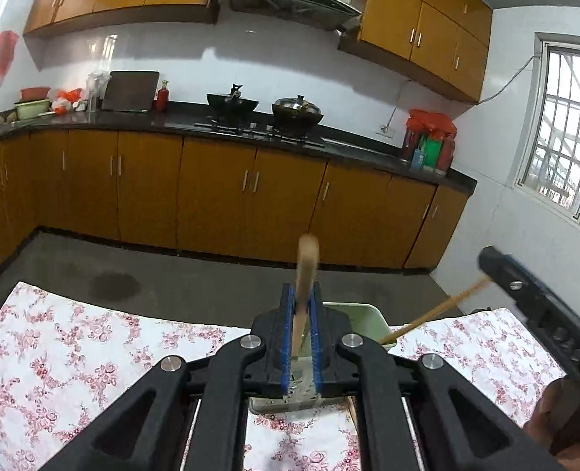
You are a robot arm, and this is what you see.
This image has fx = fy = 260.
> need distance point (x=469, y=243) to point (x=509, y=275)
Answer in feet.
6.1 feet
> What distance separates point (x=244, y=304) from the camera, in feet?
4.3 feet
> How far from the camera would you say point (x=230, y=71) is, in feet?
4.8 feet
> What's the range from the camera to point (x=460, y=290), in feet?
5.3 feet
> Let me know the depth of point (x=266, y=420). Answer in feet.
0.8 feet
